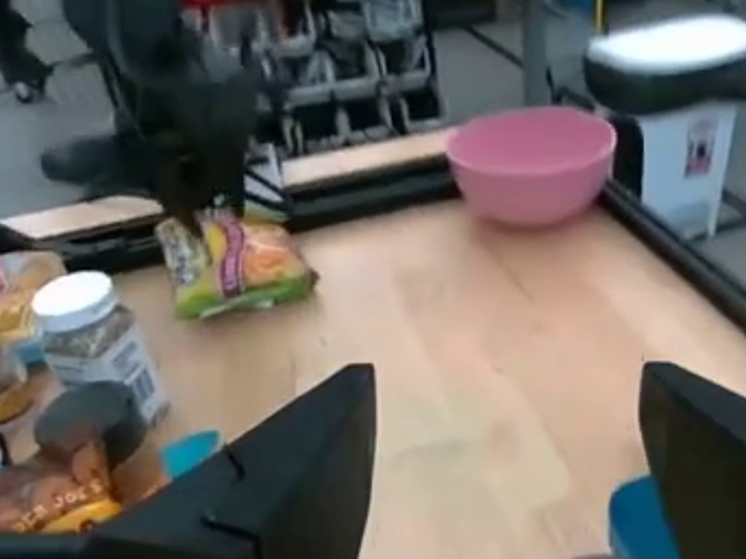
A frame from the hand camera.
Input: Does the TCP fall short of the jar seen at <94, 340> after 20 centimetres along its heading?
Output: yes
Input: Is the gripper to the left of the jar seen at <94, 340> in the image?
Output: no
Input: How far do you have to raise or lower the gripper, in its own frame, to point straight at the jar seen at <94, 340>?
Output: 12.6 centimetres down
